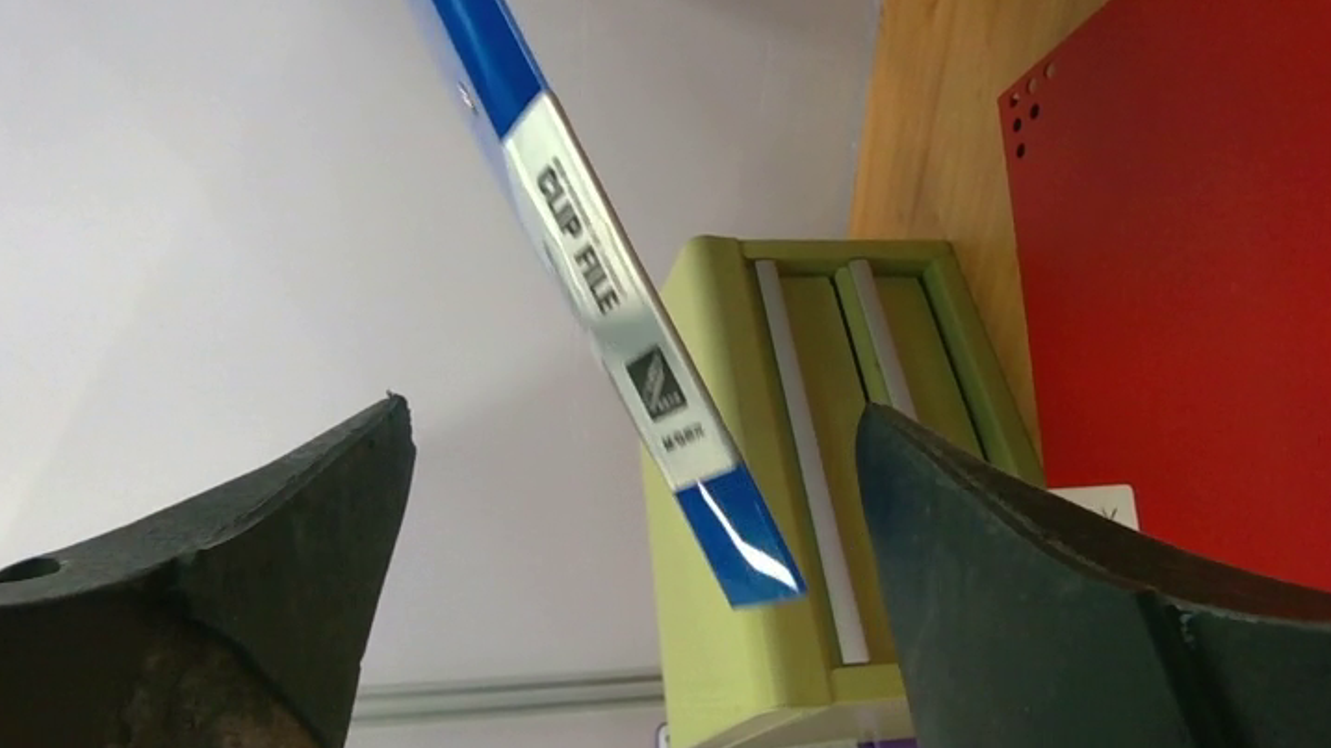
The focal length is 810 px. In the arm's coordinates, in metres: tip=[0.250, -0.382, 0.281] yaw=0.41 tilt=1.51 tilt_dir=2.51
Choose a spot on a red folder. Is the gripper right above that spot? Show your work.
Red folder: at (1209, 121)
Spot straight below the gripper: (646, 413)
Offset right in the image ≈ -0.110 m, after correcting for the viewing angle (in raw pixels, the point is right of the landing spot)
Offset up in the image ≈ 0.118 m
Image right, in the arm's axes = (cos(yaw), sin(yaw)) = (cos(0.41), sin(0.41)) = (0.917, 0.399)
Image up, in the arm's axes = (-sin(yaw), cos(yaw)) = (-0.399, 0.917)
Move = offset right × image right + offset up × image up = -0.110 × (0.917, 0.399) + 0.118 × (-0.399, 0.917) = (-0.148, 0.064) m
Goal = tip + move = (0.250, -0.382) + (-0.148, 0.064) = (0.102, -0.318) m
Distance to move = √((-0.148)² + 0.064²) = 0.161 m
Lined up (within 0.02 m)? 0.161 ≥ 0.02, so no
